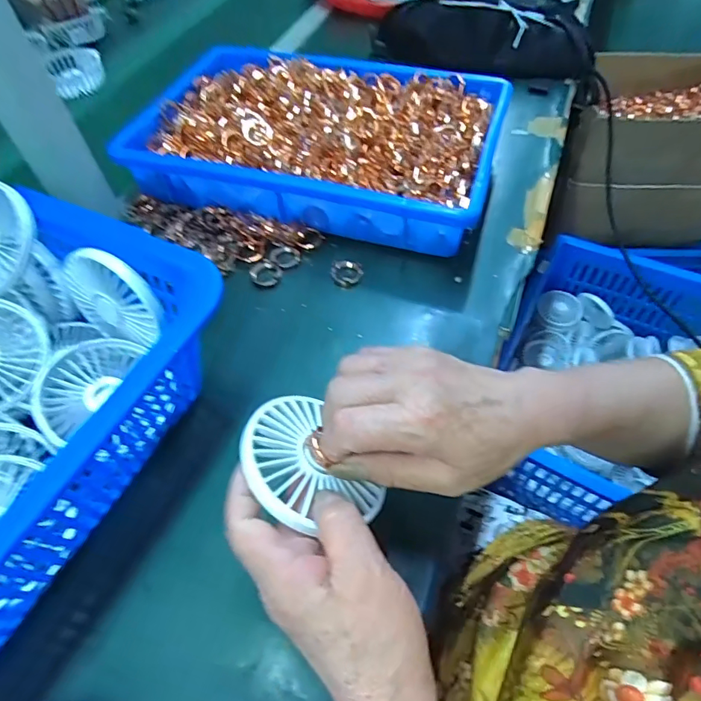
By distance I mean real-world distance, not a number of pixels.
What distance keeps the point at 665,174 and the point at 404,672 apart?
1030 mm

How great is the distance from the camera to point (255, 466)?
0.25 metres

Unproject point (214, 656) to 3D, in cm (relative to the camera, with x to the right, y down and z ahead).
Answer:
(-8.1, 18.2, 28.1)

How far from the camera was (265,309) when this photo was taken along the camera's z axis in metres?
0.42

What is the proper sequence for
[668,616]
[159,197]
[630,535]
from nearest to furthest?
[668,616] → [630,535] → [159,197]

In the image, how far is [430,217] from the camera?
402 millimetres

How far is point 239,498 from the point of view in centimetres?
24.4

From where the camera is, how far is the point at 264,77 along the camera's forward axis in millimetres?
514

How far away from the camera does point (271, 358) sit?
1.323 feet

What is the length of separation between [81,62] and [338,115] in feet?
1.36

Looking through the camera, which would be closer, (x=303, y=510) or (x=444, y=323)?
(x=303, y=510)

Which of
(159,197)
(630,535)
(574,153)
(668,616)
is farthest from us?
(574,153)

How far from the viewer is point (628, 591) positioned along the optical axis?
0.727 ft

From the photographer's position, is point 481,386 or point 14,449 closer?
point 481,386

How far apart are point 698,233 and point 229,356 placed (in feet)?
3.47

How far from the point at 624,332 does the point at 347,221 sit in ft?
2.52

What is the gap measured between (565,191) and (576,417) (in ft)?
2.65

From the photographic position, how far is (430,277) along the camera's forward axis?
0.44 meters

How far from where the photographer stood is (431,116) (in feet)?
1.63

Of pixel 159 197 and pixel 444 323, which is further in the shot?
pixel 159 197

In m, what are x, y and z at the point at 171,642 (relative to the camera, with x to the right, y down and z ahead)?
(-0.107, 0.175, 0.285)

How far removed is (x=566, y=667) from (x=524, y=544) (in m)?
0.26

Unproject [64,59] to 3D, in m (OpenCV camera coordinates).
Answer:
(-0.396, -0.403, 0.657)
